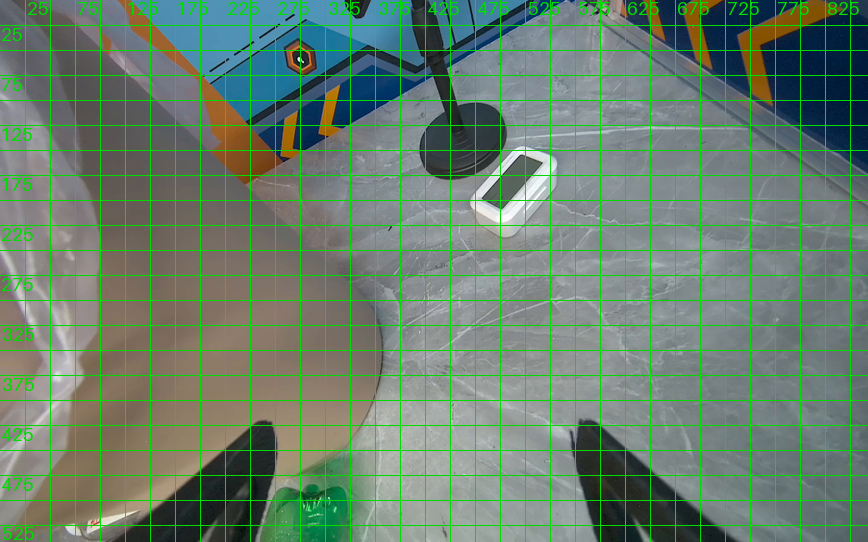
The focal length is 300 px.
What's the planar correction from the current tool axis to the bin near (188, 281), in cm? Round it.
10 cm left, 2 cm up
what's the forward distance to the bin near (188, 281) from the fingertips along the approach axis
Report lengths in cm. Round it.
6 cm
